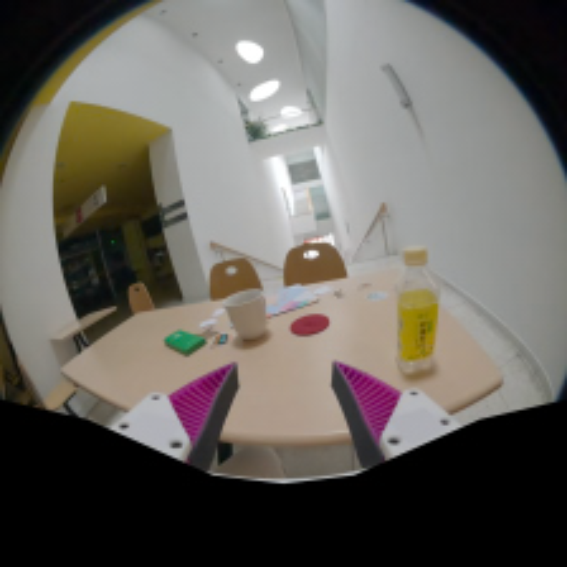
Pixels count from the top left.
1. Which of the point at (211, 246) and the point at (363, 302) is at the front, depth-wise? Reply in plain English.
Going with the point at (363, 302).
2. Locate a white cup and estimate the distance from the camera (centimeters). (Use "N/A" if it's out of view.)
(249, 315), 45 cm
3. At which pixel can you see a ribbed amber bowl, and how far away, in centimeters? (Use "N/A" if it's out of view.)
N/A
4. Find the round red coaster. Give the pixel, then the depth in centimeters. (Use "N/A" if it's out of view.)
(310, 325), 49 cm
